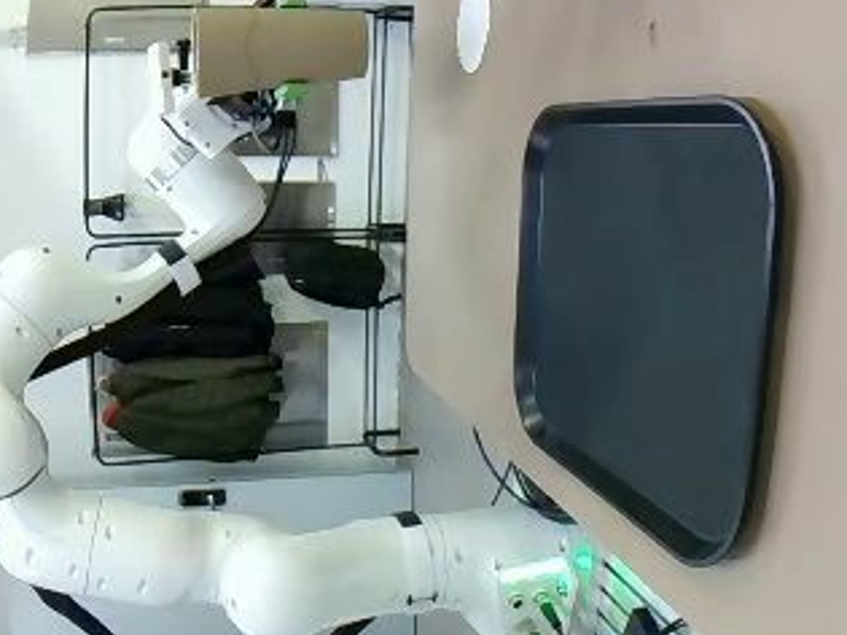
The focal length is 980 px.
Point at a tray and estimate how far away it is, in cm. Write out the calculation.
Position in the image: (654, 197)
Edge pixels: (639, 523), (656, 101)
Size in pixels = √((656 − 639)² + (523 − 101)²) = 422 px
True size ≈ 26.4 cm
Distance = focal length × true size / size in pixels = 980 × 26.4 / 422 = 61.3 cm
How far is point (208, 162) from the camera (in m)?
1.011
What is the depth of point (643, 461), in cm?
62.5
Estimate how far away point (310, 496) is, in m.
4.399
